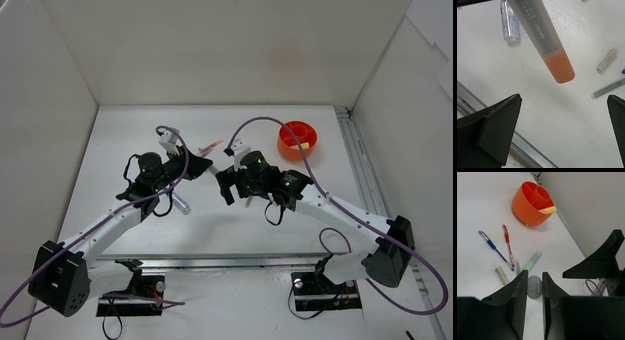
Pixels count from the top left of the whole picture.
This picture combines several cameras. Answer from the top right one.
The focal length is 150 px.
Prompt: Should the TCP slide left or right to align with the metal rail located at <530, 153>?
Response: left

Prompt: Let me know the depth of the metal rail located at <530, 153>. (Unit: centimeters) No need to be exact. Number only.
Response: 33

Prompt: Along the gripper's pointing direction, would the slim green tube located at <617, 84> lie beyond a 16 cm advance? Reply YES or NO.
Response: NO

